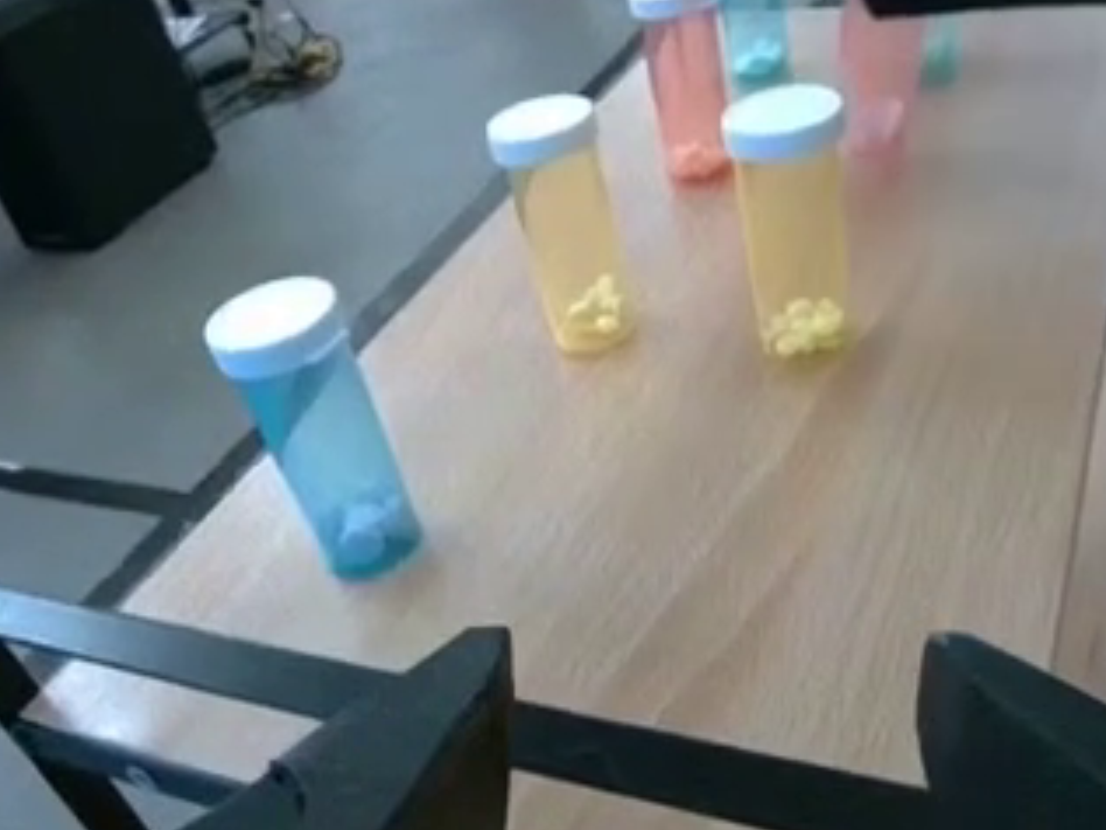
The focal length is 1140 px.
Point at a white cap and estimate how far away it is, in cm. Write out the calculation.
Location: (778, 124)
Opposite edges: (722, 122), (841, 122)
Size in pixels = 841 - 722 = 119 px
Actual size ~ 2.5 cm
Depth = focal length * actual size / size in pixels = 1140 * 2.5 / 119 = 23.9 cm
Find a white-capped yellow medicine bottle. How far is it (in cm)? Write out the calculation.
Location: (544, 127)
Opposite edges: (536, 98), (585, 352)
Size in pixels = sqrt((585 - 536)**2 + (352 - 98)**2) = 259 px
Actual size ~ 6.4 cm
Depth = focal length * actual size / size in pixels = 1140 * 6.4 / 259 = 28.2 cm
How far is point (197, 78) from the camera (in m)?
3.638
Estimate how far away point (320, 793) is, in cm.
7.1
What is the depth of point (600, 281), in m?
0.292
